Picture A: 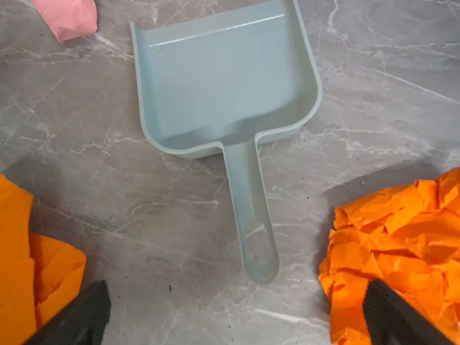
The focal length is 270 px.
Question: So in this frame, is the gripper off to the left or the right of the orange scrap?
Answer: Left.

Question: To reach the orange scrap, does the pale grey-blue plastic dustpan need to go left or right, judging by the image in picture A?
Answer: Right.

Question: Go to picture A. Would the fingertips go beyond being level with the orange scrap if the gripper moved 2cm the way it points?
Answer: Nope.

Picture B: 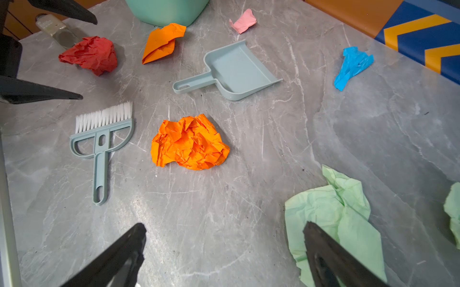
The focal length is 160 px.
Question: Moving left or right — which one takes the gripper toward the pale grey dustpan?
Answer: Right.

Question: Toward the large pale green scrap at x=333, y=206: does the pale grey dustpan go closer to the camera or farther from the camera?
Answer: Closer.

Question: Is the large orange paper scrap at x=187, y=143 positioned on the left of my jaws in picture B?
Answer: Yep.

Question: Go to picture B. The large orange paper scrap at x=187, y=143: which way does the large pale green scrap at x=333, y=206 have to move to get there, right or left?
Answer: Left.

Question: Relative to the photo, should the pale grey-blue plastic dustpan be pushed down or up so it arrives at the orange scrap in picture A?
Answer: Down.

